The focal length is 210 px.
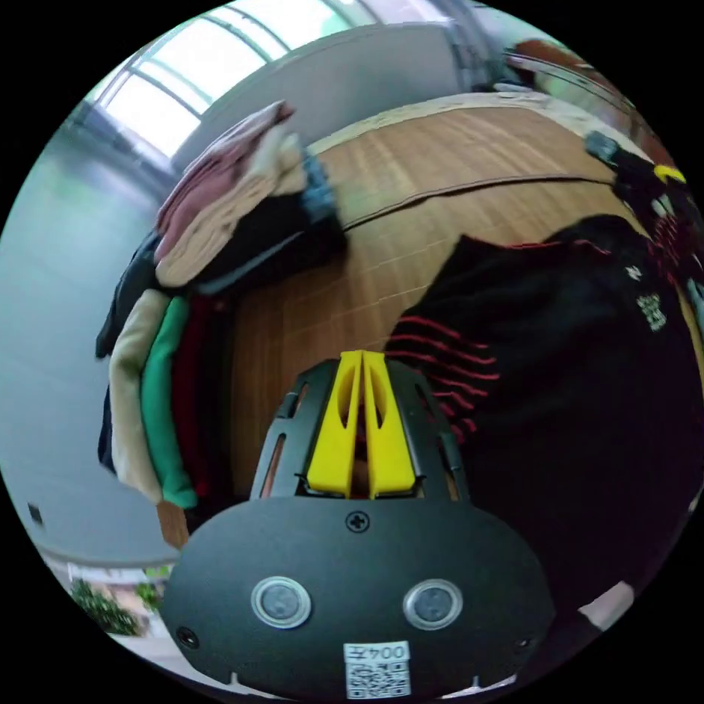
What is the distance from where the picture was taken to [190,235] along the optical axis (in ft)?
0.910

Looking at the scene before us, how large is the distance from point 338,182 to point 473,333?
602mm

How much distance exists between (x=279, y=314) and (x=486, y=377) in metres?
0.404

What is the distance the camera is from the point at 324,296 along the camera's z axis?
1.304 feet

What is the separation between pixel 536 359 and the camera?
196 millimetres

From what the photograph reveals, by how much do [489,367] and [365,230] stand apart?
0.355 meters

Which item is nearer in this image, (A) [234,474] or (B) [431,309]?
(B) [431,309]

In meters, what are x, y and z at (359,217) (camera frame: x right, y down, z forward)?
(0.014, -0.305, 0.424)

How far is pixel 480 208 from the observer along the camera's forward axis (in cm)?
30.0

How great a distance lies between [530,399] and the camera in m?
0.194

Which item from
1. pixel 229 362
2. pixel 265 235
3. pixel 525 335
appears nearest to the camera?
pixel 525 335

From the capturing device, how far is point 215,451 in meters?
0.382

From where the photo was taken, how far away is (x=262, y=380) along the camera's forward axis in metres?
0.411

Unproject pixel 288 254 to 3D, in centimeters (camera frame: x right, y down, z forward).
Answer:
(-12.4, -19.1, 38.1)

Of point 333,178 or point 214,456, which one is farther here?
point 333,178

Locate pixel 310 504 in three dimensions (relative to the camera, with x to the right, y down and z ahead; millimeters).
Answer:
(-12, 42, 49)

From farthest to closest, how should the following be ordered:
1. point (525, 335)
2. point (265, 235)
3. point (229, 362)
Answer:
point (229, 362) → point (265, 235) → point (525, 335)

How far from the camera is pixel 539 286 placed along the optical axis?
0.724 feet

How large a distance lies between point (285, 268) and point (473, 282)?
1.189 feet

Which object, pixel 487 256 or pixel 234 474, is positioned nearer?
pixel 487 256

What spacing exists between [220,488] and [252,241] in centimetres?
50.9

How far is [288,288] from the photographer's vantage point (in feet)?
1.492

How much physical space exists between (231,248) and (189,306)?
0.181 m
